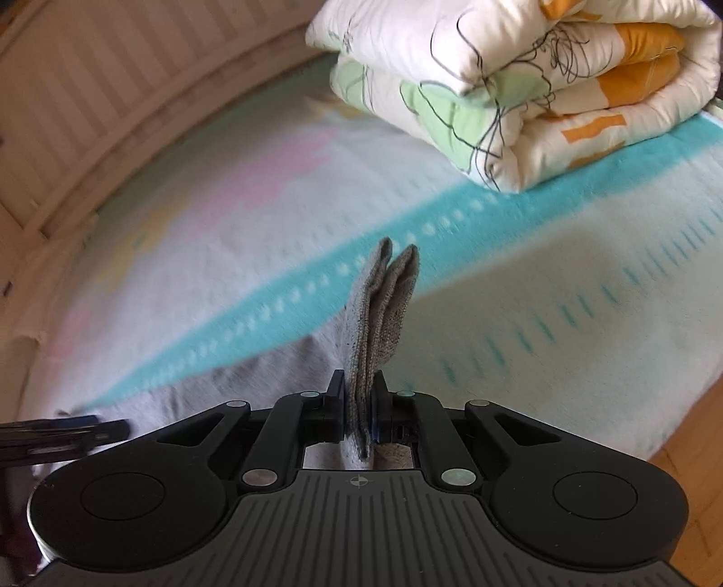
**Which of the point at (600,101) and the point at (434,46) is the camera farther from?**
point at (600,101)

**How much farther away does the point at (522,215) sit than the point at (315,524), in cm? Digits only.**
23.8

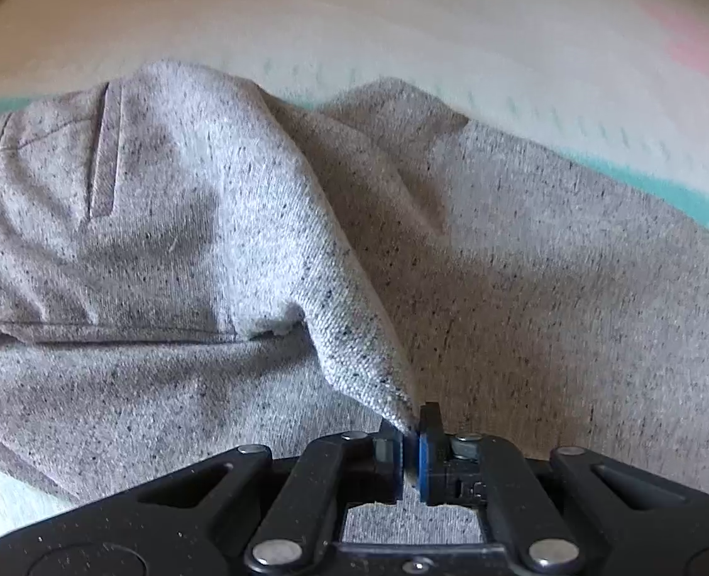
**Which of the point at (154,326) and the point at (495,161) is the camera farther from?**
point at (495,161)

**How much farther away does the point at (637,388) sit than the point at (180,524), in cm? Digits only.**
13.2

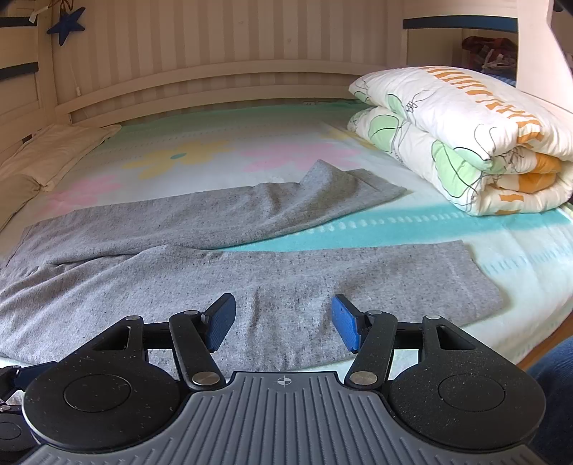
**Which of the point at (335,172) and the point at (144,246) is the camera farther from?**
point at (335,172)

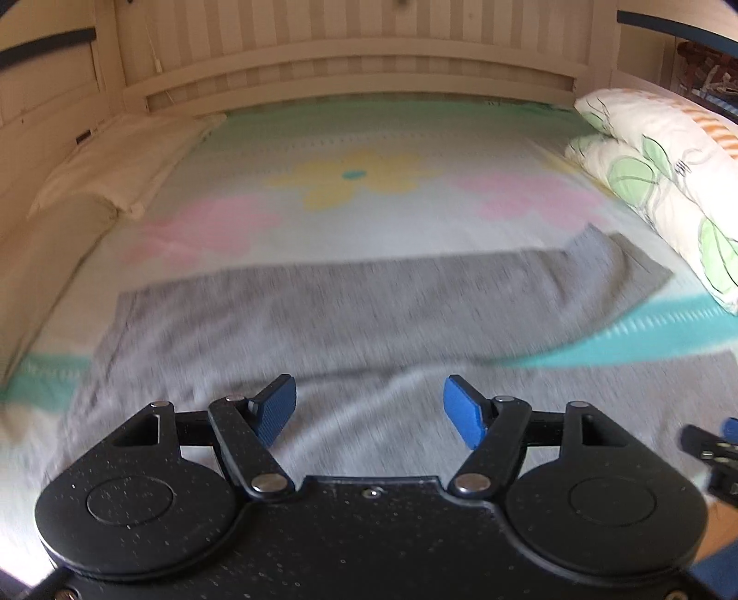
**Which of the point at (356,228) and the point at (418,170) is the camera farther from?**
point at (418,170)

